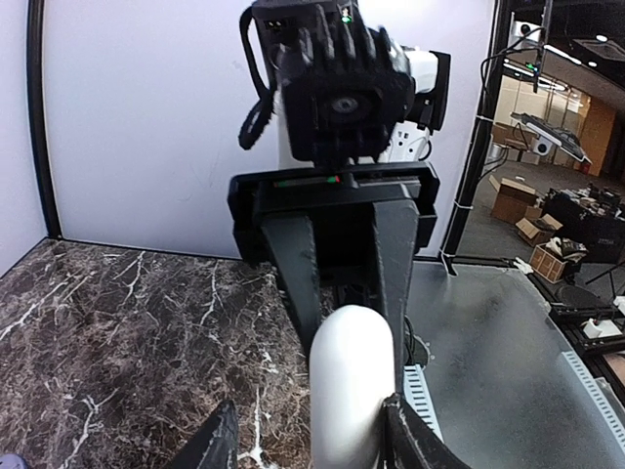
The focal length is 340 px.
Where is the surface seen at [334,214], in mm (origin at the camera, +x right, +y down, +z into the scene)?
(13, -9, 144)

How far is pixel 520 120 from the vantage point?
53.7cm

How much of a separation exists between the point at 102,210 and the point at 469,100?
880 millimetres

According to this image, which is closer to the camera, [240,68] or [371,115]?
[371,115]

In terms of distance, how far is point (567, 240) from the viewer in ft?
7.80

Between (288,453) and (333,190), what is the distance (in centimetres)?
33.9

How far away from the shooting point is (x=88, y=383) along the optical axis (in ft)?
1.21

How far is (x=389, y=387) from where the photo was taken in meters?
0.09

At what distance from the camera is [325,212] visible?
142 millimetres

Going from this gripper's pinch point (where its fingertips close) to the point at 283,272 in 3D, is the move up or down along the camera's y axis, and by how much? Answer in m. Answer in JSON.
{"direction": "up", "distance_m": 0.040}

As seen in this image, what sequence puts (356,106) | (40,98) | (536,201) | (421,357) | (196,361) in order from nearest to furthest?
(356,106), (196,361), (421,357), (40,98), (536,201)

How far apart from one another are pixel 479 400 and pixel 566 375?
0.22m

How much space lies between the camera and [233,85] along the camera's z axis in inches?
23.68

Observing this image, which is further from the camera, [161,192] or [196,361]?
[161,192]

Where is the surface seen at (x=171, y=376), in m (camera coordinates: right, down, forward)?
(-0.185, 0.196, 0.414)

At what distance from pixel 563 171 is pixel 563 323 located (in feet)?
19.62

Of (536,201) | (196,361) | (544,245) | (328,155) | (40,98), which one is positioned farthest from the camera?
(536,201)

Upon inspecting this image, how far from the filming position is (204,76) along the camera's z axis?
1.944 feet

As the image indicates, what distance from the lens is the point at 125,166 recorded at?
0.68m

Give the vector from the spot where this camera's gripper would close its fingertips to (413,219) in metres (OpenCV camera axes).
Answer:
(0.042, -0.061, 0.040)

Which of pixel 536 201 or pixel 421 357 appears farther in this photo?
pixel 536 201

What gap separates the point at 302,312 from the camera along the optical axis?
4.86 inches

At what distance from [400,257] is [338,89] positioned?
0.07 m

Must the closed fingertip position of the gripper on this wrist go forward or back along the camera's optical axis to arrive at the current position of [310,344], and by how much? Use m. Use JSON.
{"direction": "forward", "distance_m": 0.028}

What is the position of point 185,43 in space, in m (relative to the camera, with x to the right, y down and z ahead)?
(-0.236, -0.380, 0.560)

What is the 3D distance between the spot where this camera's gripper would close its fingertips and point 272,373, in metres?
0.39

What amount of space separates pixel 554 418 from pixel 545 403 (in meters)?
0.03
